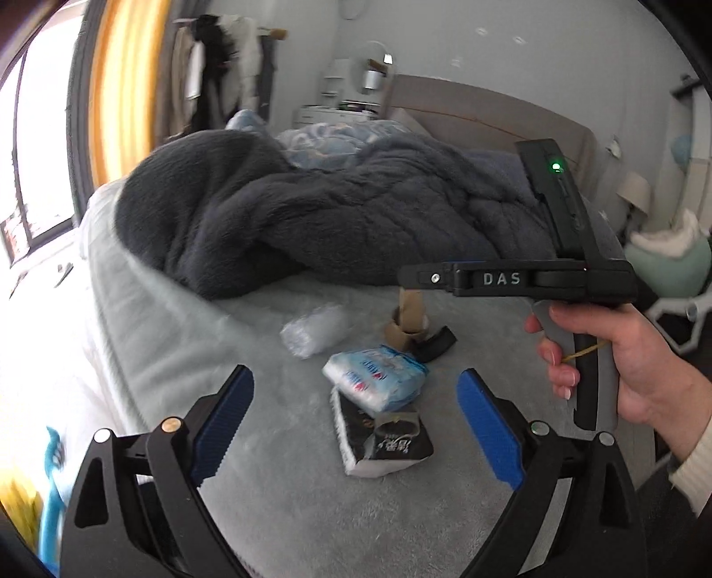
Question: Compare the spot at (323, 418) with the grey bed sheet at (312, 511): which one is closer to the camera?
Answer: The grey bed sheet at (312, 511), it seems.

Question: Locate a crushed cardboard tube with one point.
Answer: (407, 320)

